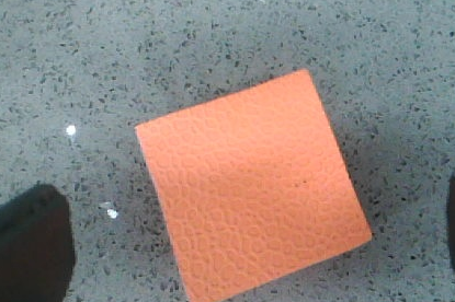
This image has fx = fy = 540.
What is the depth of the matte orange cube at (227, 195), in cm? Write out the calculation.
Real size ≈ 5.8 cm
Opposite edges: (164, 218), (341, 155)
Apparent size = √((341 − 164)² + (218 − 155)²) = 188 px
Distance = focal length × real size / apparent size = 540 × 5.8 / 188 = 16.7 cm
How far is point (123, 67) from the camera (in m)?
0.239
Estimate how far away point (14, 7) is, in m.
0.245
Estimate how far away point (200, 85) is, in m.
0.237
